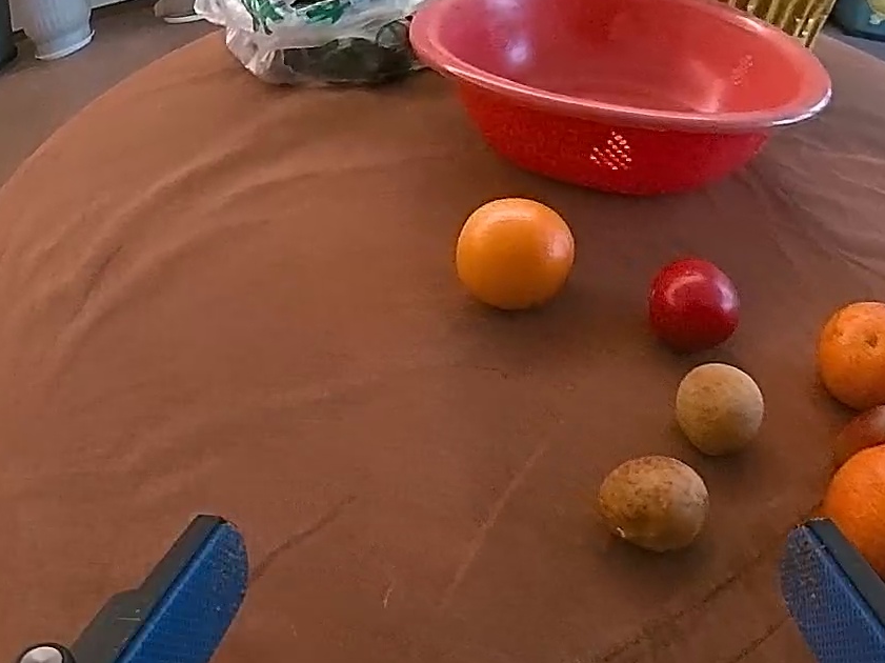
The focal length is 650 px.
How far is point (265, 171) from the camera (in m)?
0.283
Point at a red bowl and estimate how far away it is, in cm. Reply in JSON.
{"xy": [617, 85], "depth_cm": 34.3}
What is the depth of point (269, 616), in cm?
14.5
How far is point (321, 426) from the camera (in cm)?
18.7
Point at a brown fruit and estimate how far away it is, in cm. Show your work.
Pixel: (651, 503)
Opposite edges: (638, 545), (668, 457)
Size in the image = sqrt((668 - 638)**2 + (545 - 457)**2) = 93 px
Real size ~ 2.3 cm
Depth = focal length * real size / size in the image = 650 * 2.3 / 93 = 16.1 cm
